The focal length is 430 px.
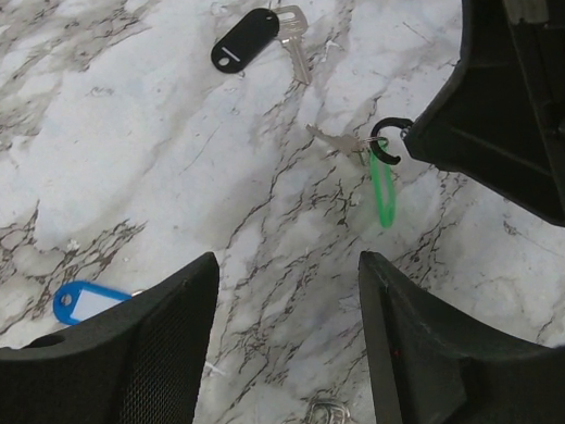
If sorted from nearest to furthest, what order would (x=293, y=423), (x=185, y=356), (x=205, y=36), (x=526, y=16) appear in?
(x=526, y=16) < (x=185, y=356) < (x=293, y=423) < (x=205, y=36)

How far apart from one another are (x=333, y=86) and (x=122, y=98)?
4.77 inches

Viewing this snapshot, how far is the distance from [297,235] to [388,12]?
0.151 meters

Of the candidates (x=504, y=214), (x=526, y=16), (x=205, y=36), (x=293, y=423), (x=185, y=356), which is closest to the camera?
(x=526, y=16)

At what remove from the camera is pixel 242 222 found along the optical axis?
9.07 inches

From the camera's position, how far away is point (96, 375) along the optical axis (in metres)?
0.064

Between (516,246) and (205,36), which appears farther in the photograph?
(205,36)

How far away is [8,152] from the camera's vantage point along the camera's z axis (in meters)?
0.241

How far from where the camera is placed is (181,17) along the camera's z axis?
25.8 centimetres

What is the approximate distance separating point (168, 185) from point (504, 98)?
171mm

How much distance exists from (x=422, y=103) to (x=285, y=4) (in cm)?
10.4

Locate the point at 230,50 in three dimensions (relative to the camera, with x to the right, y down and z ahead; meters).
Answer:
(-0.030, -0.095, 0.251)

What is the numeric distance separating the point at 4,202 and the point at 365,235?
0.635 ft

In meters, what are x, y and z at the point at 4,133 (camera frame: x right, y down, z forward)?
(-0.153, -0.044, 0.243)

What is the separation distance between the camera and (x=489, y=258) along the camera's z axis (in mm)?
225

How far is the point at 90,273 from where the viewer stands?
0.226 m

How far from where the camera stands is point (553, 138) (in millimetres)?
97

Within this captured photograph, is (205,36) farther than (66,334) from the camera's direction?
Yes

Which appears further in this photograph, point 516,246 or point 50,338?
point 516,246

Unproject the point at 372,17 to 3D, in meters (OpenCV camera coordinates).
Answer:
(0.055, -0.120, 0.258)

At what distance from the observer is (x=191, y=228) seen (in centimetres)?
23.0

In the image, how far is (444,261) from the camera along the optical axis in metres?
0.224

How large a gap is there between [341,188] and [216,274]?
0.346 feet
